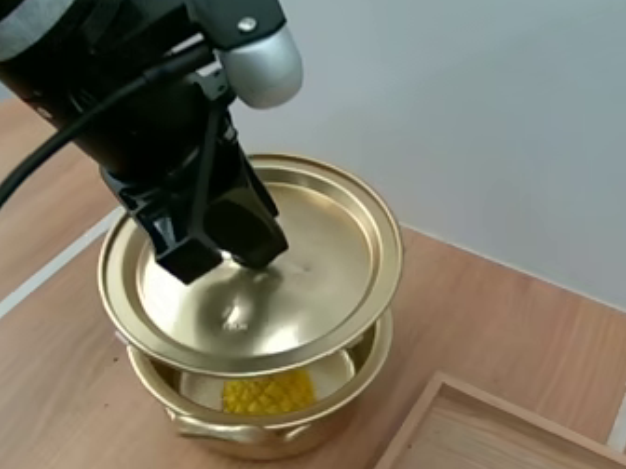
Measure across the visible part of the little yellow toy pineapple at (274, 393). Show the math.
True size ≈ 5.6 cm
Edge pixels: (223, 402), (311, 388)
Apparent size = √((311 - 223)² + (402 - 388)²) = 89 px
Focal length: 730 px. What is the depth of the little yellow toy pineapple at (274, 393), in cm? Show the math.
Depth = focal length × true size / apparent size = 730 × 5.6 / 89 = 45.9 cm
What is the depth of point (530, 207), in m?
0.56
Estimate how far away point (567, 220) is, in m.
0.55
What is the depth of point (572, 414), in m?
0.51
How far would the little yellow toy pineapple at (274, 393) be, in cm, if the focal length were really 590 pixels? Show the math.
Depth = focal length × true size / apparent size = 590 × 5.6 / 89 = 37.1 cm
